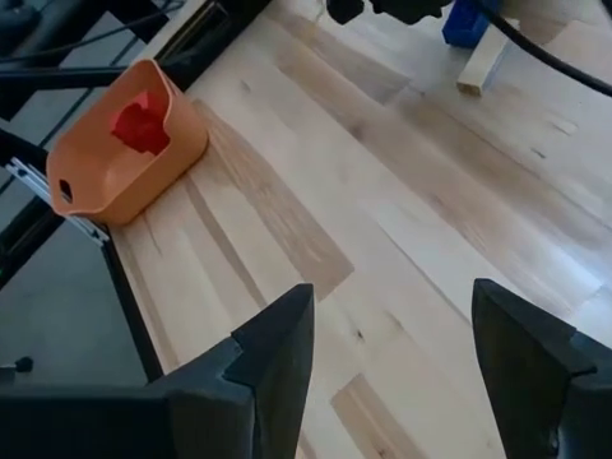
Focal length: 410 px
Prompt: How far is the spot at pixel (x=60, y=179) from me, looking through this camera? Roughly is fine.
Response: Its depth is about 58 cm.

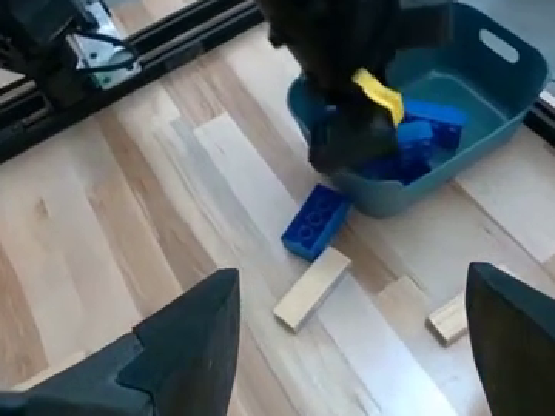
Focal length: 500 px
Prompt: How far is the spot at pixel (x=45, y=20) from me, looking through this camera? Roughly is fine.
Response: Its depth is about 50 cm.

